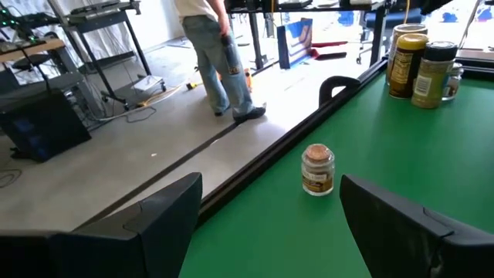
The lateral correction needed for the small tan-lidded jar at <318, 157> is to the right.
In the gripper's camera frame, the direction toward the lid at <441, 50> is up.
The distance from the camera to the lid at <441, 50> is 39 centimeters.
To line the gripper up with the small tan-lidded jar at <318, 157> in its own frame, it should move 7 centimeters right and 6 centimeters down.
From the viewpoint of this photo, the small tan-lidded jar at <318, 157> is 30 centimeters away.
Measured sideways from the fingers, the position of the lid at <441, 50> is 29 centimeters right.
